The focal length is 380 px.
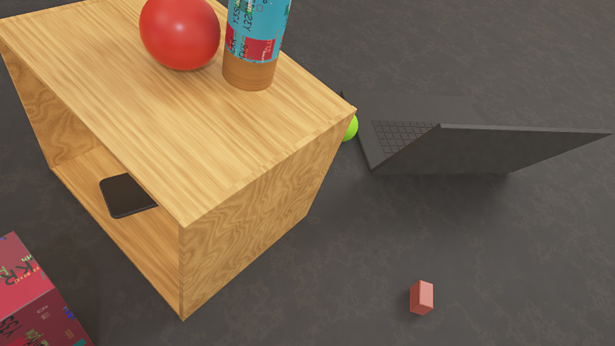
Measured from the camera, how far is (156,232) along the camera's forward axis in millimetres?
556

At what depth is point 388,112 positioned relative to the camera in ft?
2.816

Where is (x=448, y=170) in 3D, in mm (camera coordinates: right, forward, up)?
(286, 774, 5)

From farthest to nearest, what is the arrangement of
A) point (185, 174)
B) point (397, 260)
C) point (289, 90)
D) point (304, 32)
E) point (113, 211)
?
point (304, 32), point (397, 260), point (113, 211), point (289, 90), point (185, 174)

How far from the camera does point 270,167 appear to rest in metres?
0.373

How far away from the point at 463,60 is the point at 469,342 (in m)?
0.822

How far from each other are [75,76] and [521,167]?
0.814 meters

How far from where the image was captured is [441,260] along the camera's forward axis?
663mm

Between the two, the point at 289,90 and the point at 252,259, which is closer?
the point at 289,90

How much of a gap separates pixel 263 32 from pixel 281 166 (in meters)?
0.133

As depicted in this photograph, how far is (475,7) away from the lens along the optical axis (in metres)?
1.380

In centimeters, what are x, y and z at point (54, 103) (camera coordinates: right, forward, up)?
(-33.5, 50.6, 9.2)

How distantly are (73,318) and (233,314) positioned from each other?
21.0 cm

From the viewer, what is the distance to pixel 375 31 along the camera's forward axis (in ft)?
3.577

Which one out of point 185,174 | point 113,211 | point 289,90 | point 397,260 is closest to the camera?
point 185,174

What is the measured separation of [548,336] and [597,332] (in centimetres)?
10.7

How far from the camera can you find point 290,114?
426 mm

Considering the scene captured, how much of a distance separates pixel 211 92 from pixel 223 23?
136 mm

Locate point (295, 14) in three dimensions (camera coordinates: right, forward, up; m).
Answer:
(-0.033, 1.036, 0.429)

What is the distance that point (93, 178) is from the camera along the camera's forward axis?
0.583m

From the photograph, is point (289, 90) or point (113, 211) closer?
point (289, 90)

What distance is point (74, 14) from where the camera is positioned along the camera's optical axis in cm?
43.6

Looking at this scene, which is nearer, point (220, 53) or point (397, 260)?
point (220, 53)
